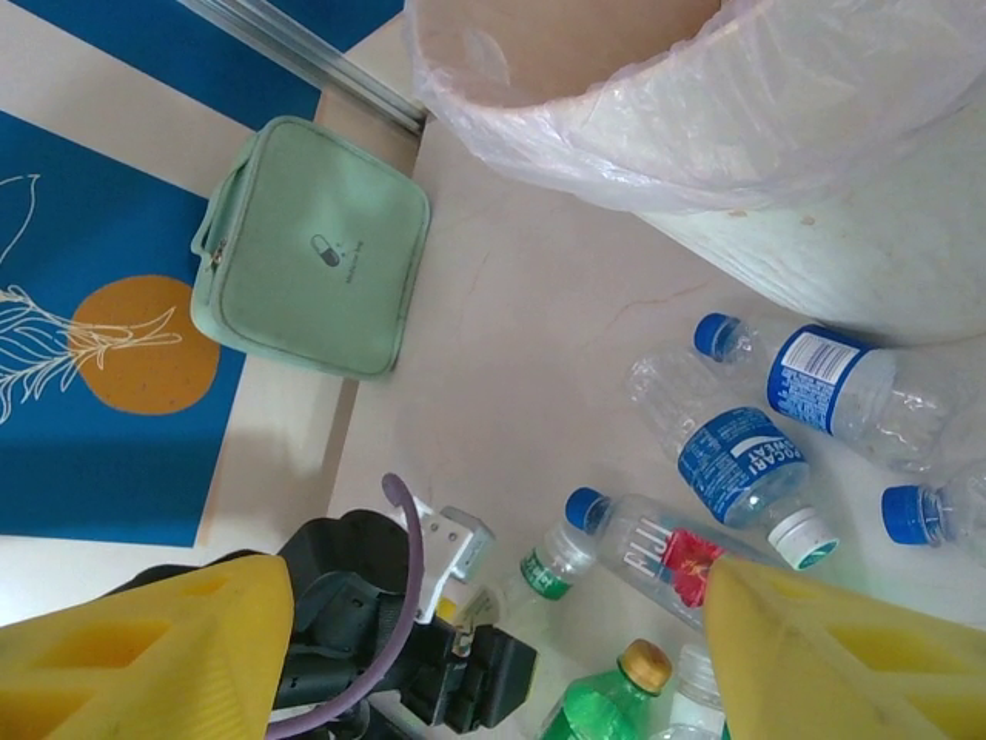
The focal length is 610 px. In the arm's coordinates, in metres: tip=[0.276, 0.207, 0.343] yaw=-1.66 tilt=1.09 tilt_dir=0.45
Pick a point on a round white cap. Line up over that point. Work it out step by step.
Round white cap: at (803, 538)
Going straight down, the gripper lands at: (947, 616)
Error right in the image ≈ -0.048 m
Error up in the image ≈ 0.039 m
Image right, in the arm's axes = (cos(yaw), sin(yaw)) = (cos(-1.66), sin(-1.66)) = (-0.089, -0.996)
Image up, in the arm's axes = (-sin(yaw), cos(yaw)) = (0.996, -0.089)
Move = error right × image right + error up × image up = -0.048 × (-0.089, -0.996) + 0.039 × (0.996, -0.089) = (0.043, 0.044) m
Goal = tip + move = (0.276, 0.207) + (0.043, 0.044) = (0.319, 0.251) m
Distance to move = √(0.043² + 0.044²) = 0.062 m
Lined up to begin with (within 0.02 m)? 0.062 ≥ 0.02, so no
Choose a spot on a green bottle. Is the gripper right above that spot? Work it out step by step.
Green bottle: at (604, 705)
Going straight down, the gripper lands at: (947, 616)
Error right in the image ≈ -0.179 m
Error up in the image ≈ -0.050 m
Image right, in the arm's axes = (cos(yaw), sin(yaw)) = (cos(-1.66), sin(-1.66)) = (-0.089, -0.996)
Image up, in the arm's axes = (-sin(yaw), cos(yaw)) = (0.996, -0.089)
Move = error right × image right + error up × image up = -0.179 × (-0.089, -0.996) + (-0.050) × (0.996, -0.089) = (-0.034, 0.183) m
Goal = tip + move = (0.276, 0.207) + (-0.034, 0.183) = (0.242, 0.390) m
Distance to move = √((-0.034)² + 0.183²) = 0.186 m
Lined up (within 0.02 m)? 0.186 ≥ 0.02, so no
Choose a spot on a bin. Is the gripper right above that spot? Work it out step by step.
Bin: at (798, 139)
Going straight down, the gripper lands at: (947, 616)
Error right in the image ≈ 0.043 m (as if seen from straight overhead; perspective puts the point's pixel left of the landing spot)
Error up in the image ≈ 0.103 m
Image right, in the arm's axes = (cos(yaw), sin(yaw)) = (cos(-1.66), sin(-1.66)) = (-0.089, -0.996)
Image up, in the arm's axes = (-sin(yaw), cos(yaw)) = (0.996, -0.089)
Move = error right × image right + error up × image up = 0.043 × (-0.089, -0.996) + 0.103 × (0.996, -0.089) = (0.099, -0.052) m
Goal = tip + move = (0.276, 0.207) + (0.099, -0.052) = (0.375, 0.155) m
Distance to move = √(0.099² + (-0.052)²) = 0.112 m
Lined up (within 0.02 m)? 0.112 ≥ 0.02, so no
